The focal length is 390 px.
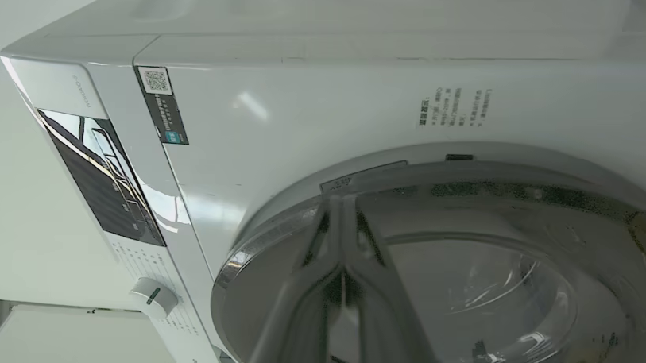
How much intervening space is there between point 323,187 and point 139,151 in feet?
0.512

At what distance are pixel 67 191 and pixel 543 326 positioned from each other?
51.65 inches

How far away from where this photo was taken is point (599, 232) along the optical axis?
0.277 metres

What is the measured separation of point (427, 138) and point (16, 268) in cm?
184.4

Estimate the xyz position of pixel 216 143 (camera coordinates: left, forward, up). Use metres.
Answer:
(0.085, 0.315, 0.030)

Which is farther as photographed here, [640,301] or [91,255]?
[91,255]

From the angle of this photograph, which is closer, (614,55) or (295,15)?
(614,55)

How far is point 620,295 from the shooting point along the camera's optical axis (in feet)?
1.102

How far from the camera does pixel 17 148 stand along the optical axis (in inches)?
45.05

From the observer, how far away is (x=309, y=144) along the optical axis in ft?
1.002

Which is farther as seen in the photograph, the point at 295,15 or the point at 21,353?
the point at 21,353

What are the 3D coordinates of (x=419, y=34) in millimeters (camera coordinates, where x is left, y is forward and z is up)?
(-73, 301, 113)

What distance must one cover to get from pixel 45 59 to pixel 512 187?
1.153ft

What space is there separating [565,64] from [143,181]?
1.128 ft

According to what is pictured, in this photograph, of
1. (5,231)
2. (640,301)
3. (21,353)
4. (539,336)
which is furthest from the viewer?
(21,353)

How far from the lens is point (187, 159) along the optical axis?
329mm

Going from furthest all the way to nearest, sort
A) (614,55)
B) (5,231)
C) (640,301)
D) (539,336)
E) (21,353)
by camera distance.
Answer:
(21,353) > (5,231) > (539,336) > (640,301) > (614,55)

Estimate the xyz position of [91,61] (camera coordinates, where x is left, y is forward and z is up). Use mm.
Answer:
(168, 290, 87)

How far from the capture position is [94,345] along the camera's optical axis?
1.611m

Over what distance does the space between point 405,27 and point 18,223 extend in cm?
155.8

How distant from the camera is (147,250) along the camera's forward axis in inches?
16.91

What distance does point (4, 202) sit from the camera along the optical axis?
1.309 metres

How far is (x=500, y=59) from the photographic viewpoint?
0.839 ft
